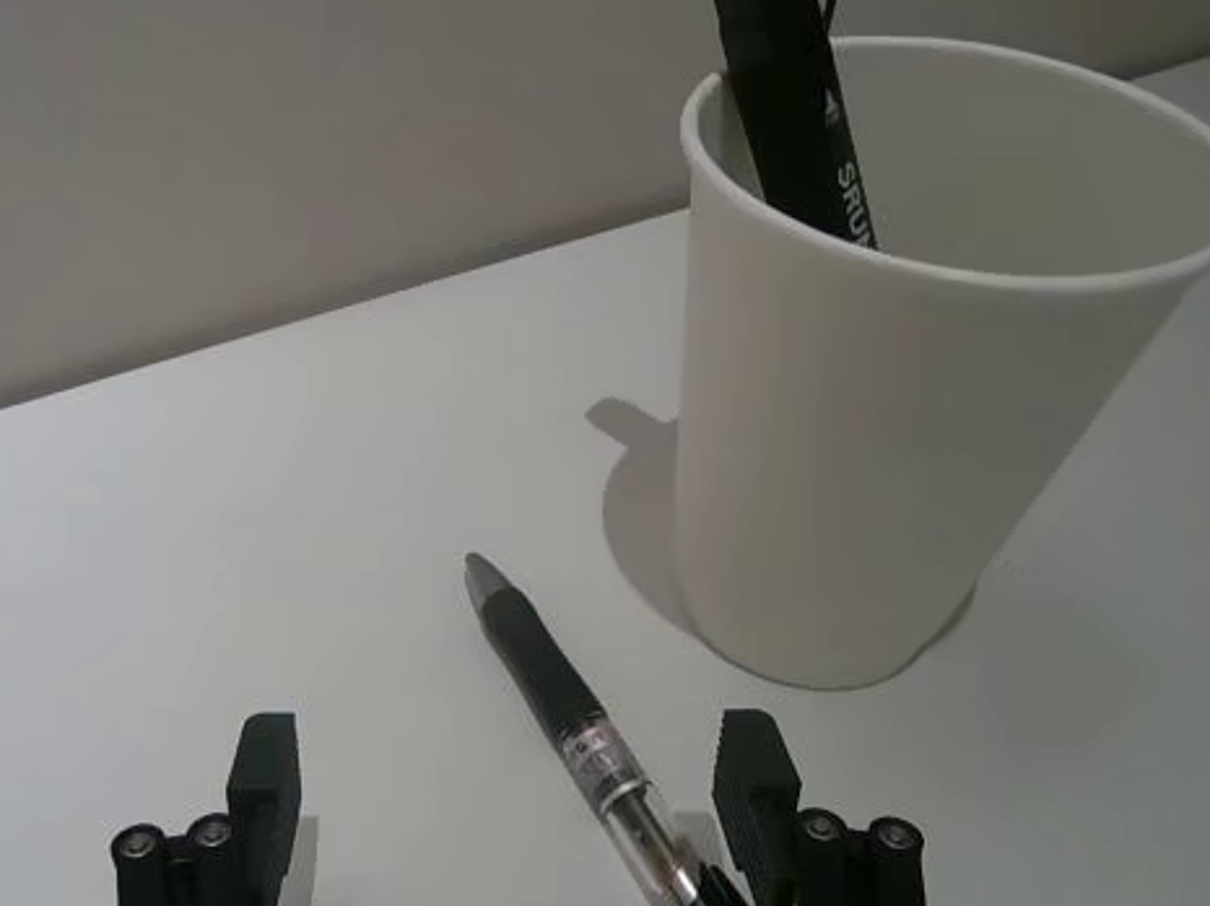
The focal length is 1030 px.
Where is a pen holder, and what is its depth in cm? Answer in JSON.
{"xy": [886, 401], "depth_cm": 15.8}
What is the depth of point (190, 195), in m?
0.285
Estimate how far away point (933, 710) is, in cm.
22.3
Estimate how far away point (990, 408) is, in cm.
15.5
